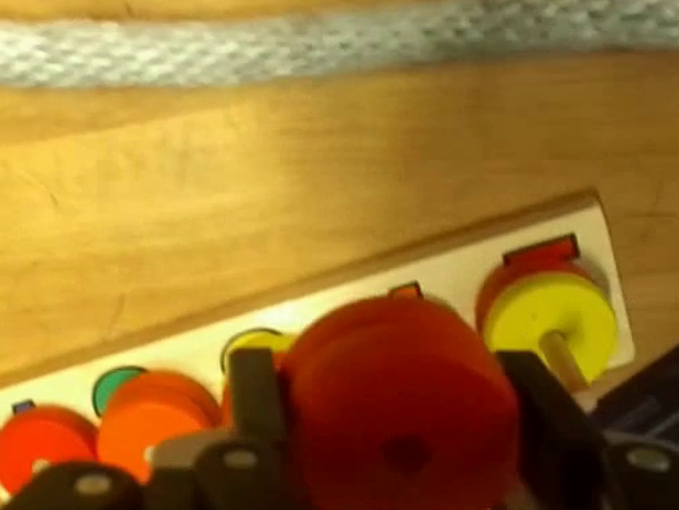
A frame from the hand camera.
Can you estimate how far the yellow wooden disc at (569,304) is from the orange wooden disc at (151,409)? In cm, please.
13.3
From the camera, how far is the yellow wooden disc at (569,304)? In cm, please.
29.9
